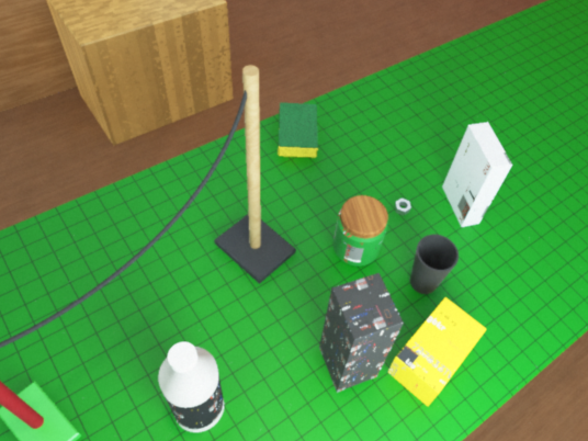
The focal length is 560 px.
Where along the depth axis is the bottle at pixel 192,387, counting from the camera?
66.4 centimetres.
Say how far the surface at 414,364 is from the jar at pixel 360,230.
21.4 centimetres.
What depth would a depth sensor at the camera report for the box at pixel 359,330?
66.0 centimetres.
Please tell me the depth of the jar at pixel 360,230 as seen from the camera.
85.7 centimetres.
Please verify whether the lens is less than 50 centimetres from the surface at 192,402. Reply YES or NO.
NO.
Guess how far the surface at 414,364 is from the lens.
78.0 centimetres.
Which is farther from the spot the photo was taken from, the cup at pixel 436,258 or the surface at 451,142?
The surface at 451,142.
